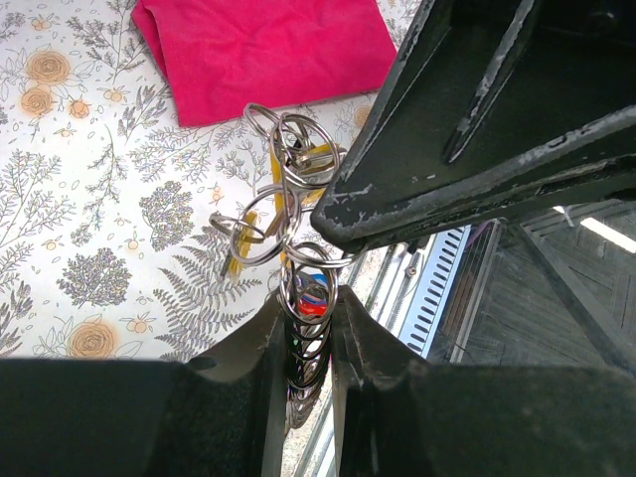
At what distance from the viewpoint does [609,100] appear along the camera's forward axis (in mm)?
79

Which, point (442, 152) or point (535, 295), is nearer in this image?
point (442, 152)

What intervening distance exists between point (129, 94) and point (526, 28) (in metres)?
0.427

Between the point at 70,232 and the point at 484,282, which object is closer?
the point at 70,232

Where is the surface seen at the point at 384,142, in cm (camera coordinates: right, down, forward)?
(1.6, -2.5, 9.7)

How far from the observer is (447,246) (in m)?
0.471

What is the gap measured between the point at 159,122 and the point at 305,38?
20.2 cm

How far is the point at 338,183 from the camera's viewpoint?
0.098 metres

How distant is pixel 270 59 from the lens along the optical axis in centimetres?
44.5

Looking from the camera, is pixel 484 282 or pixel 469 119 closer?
pixel 469 119

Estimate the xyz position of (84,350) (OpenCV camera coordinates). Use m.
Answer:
(-0.216, 0.098, 0.351)

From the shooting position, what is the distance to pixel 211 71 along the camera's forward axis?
41.5 centimetres

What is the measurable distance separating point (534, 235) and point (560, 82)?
3.631 ft

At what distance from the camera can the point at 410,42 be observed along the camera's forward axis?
3.75 inches

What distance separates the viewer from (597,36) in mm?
85

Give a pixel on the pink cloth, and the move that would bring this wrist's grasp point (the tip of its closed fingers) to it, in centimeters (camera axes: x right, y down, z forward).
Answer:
(269, 50), offset (-5.5, -24.4, 29.9)

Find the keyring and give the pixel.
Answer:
[303,343]

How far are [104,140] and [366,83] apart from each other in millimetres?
305

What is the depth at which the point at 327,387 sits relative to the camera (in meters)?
0.399
